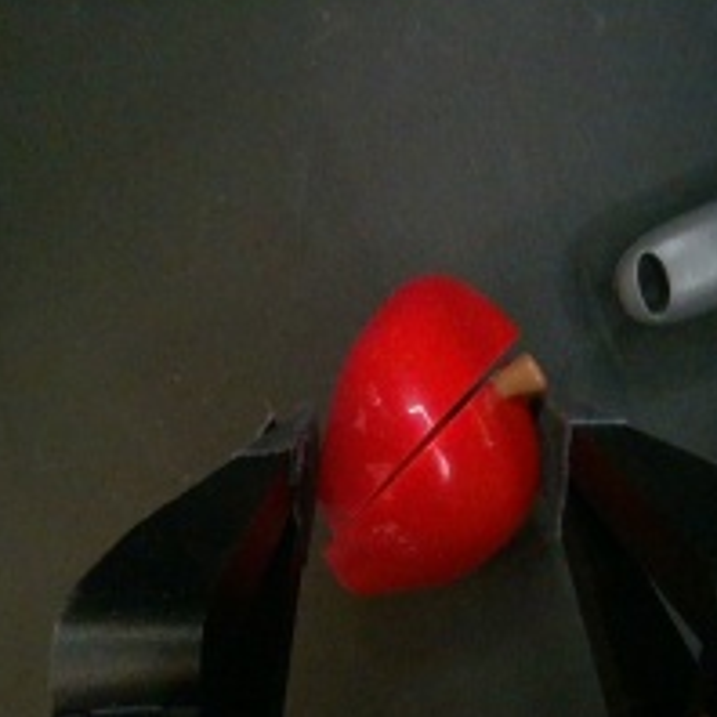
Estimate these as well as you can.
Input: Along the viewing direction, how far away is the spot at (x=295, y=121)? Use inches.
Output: 7.7 inches
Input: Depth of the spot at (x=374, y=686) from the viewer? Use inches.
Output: 7.4 inches
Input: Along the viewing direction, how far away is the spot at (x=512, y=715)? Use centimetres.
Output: 17.9 centimetres
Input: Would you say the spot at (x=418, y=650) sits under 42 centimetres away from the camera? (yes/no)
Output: yes
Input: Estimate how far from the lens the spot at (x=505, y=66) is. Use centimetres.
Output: 18.0 centimetres
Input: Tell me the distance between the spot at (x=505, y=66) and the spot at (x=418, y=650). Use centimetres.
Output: 14.5 centimetres
